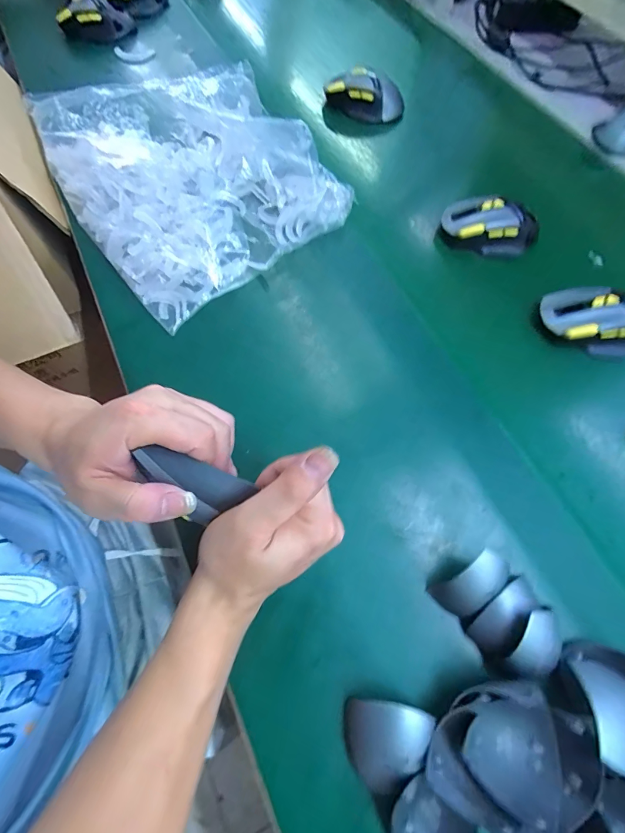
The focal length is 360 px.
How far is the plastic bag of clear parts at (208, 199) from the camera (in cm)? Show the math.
Endpoints: (27, 95), (177, 331)
Physical size ≈ 33.5 cm
Apparent size = √((177 − 27)² + (331 − 95)²) = 280 px
Depth = focal length × physical size ÷ apparent size = 360 × 33.5 ÷ 280 = 43.1 cm
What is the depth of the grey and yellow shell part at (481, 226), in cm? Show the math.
Endpoints: (442, 215), (537, 238)
Physical size ≈ 11.6 cm
Apparent size = √((537 − 442)² + (238 − 215)²) = 98 px
Depth = focal length × physical size ÷ apparent size = 360 × 11.6 ÷ 98 = 42.6 cm
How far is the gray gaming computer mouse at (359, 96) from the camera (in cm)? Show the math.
Endpoints: (327, 83), (402, 117)
Physical size ≈ 12.4 cm
Apparent size = √((402 − 327)² + (117 − 83)²) = 82 px
Depth = focal length × physical size ÷ apparent size = 360 × 12.4 ÷ 82 = 54.4 cm
